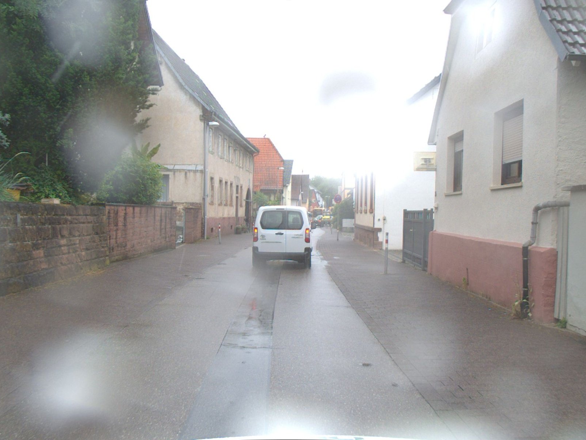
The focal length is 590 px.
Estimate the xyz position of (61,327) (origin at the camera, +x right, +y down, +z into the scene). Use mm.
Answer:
(-2894, 1282, 7375)

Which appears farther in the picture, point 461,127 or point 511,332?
point 461,127

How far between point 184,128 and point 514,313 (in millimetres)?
26987

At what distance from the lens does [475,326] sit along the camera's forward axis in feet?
27.0

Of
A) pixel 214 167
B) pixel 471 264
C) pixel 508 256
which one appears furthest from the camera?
pixel 214 167

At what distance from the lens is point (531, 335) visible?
7.60 metres

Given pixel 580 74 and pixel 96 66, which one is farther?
pixel 96 66

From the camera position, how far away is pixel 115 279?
1226 centimetres

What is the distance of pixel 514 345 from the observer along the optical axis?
278 inches

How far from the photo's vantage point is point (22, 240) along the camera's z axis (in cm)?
1015

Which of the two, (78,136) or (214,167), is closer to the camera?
(78,136)

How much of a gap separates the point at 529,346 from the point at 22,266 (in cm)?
797

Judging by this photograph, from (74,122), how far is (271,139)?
56.7 m

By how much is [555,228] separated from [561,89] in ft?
6.09

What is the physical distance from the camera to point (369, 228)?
29844 mm

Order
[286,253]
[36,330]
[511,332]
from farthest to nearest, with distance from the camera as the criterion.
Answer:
[286,253] > [511,332] > [36,330]

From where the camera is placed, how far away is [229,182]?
136 feet

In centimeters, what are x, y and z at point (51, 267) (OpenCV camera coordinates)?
(-458, 85, 1114)

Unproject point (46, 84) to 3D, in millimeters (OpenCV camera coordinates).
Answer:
(-5013, -2624, 11968)

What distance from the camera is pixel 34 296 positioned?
9.41 m

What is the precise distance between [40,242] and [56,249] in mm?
732

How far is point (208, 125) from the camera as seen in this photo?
33.1 meters

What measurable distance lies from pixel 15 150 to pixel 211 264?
679cm
